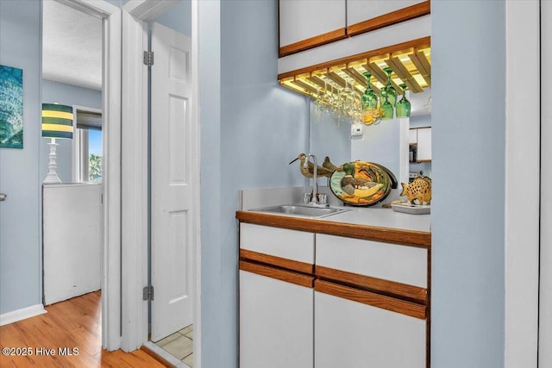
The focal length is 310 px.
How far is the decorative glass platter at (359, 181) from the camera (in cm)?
168.0
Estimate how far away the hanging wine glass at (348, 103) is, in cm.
179.8
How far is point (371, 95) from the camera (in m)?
1.715
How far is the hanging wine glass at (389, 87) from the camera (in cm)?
162.6
